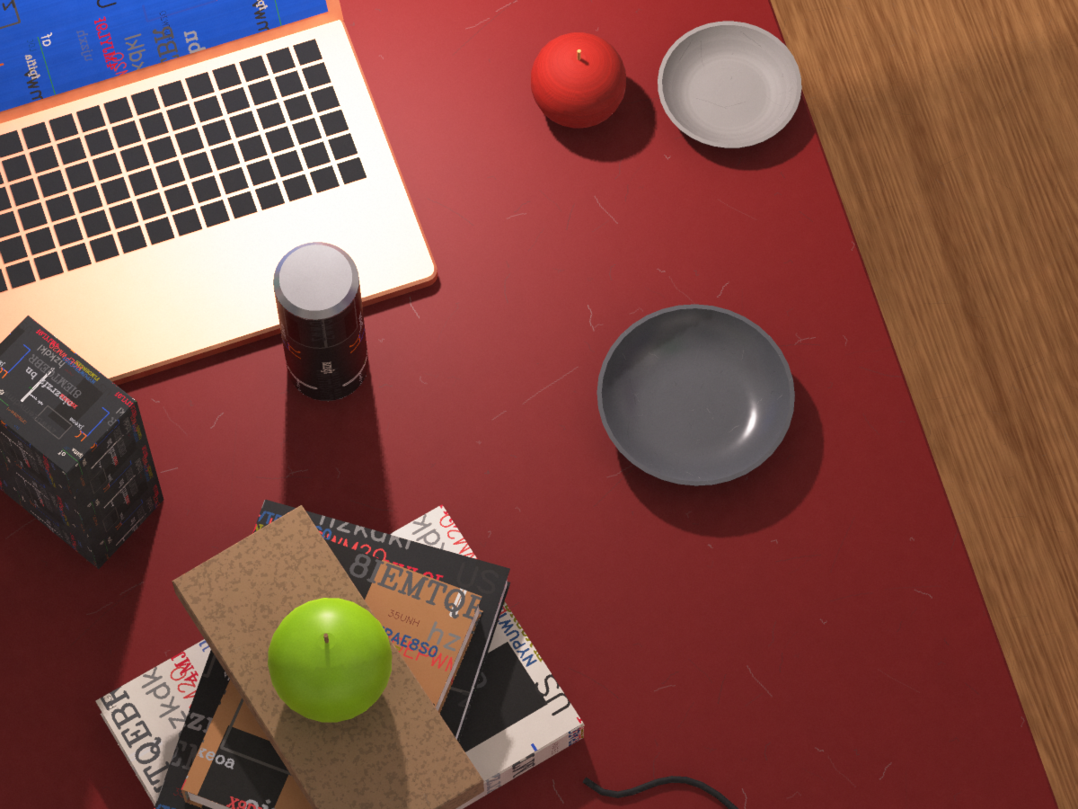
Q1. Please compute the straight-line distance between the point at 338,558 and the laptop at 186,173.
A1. About 0.33 metres.

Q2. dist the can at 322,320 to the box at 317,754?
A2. About 0.27 metres.

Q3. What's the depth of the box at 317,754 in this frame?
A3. About 1.99 metres.

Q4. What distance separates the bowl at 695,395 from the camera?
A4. About 2.19 metres.

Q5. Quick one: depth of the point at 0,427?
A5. About 2.03 metres.

